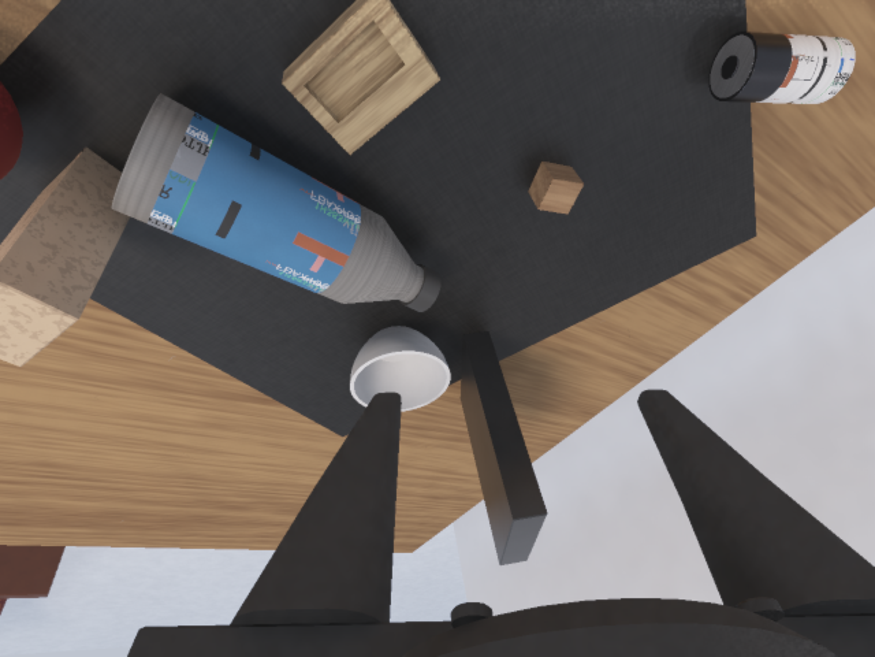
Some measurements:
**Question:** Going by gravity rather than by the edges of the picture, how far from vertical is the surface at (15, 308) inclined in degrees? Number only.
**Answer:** 90

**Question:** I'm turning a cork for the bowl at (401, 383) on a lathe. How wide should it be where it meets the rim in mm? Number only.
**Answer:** 74

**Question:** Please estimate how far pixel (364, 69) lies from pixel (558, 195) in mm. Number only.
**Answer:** 134

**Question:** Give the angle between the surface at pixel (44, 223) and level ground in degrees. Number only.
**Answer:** 90

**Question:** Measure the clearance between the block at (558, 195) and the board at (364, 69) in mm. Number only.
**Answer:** 89

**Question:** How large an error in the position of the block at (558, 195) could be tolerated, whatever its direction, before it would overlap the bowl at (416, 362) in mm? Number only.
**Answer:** 129

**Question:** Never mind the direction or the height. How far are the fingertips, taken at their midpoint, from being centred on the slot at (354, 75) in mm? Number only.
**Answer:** 33

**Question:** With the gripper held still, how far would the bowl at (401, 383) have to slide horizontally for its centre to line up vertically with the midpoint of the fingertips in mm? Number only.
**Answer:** 209

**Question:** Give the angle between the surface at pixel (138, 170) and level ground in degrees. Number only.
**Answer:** 19

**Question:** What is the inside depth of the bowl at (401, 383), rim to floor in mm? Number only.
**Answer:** 40

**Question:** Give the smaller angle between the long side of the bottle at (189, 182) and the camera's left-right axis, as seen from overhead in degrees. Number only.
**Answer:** 39

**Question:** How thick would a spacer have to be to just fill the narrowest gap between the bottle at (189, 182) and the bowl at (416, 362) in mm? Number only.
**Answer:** 36

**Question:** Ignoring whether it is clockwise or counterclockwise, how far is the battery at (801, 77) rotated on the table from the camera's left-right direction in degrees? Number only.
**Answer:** 5

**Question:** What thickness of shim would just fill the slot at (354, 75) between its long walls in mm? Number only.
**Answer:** 23

